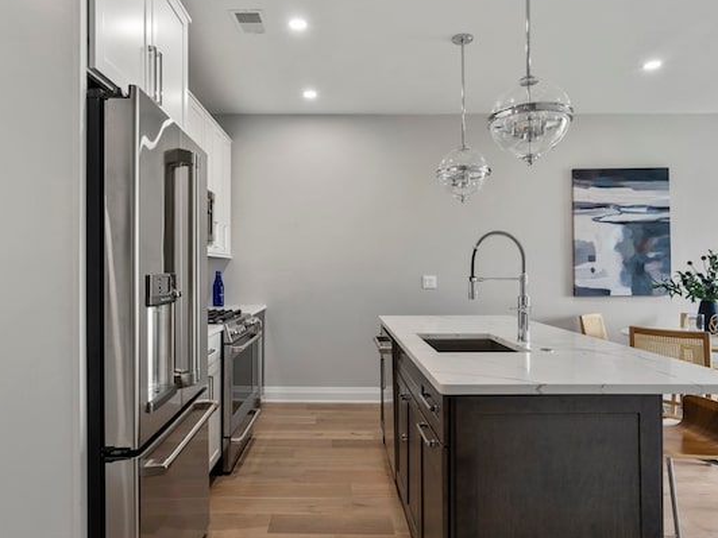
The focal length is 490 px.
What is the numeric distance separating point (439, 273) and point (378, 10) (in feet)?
8.09

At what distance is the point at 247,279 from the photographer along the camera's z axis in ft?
14.6

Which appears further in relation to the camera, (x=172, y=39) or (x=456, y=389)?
(x=172, y=39)

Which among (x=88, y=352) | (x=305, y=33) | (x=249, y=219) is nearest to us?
(x=88, y=352)

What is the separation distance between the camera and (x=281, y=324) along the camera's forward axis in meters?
4.46

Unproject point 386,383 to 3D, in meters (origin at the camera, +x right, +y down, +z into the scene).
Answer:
(0.16, 0.70, 3.00)

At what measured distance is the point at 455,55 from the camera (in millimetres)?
3310

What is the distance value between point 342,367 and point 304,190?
1.68 m

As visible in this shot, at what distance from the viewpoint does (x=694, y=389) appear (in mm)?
1437

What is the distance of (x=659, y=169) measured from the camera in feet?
15.2

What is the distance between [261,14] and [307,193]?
6.32 ft

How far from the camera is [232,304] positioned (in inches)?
174

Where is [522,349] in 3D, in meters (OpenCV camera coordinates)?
(0.69, 0.34, 2.11)

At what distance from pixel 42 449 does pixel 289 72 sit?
3.01 m

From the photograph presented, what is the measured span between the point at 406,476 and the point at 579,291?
311 cm

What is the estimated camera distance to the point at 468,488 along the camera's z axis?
55.9 inches

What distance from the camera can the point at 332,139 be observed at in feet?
14.8

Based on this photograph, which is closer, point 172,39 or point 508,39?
point 172,39

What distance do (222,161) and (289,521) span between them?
2.86 m

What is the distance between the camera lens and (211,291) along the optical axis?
14.6 ft

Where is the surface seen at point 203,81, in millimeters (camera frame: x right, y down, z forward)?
(-1193, -1431, 3641)

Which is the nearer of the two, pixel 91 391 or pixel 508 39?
pixel 91 391

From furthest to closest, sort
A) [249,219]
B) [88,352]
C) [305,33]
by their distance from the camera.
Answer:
[249,219]
[305,33]
[88,352]
